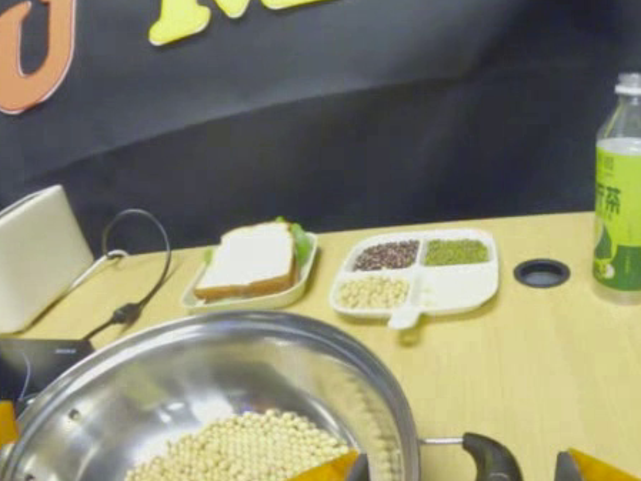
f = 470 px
**Is it the spot at pixel (243, 116) or the spot at pixel (517, 309) that's closer to the camera? Reply in plain English.**
Out of the spot at pixel (243, 116) and the spot at pixel (517, 309), closest to the camera is the spot at pixel (517, 309).

**The spot at pixel (106, 159) or the spot at pixel (533, 426), which one's closer? Reply in plain English.**
Looking at the spot at pixel (533, 426) and the spot at pixel (106, 159), what sits nearer the lens is the spot at pixel (533, 426).

**What's the depth to the spot at pixel (608, 179)? Give it in metres. Reply in plain English.**
From the lens, the spot at pixel (608, 179) is about 0.284 m away.

**Camera distance of the spot at pixel (142, 149)? Give it in metres. Reply in plain English.**
The spot at pixel (142, 149) is at a depth of 0.768 m.

**Guess how far the spot at pixel (414, 237) is from the lens. Give it in metres. Reply in plain English.**
The spot at pixel (414, 237) is at a depth of 0.512 m.

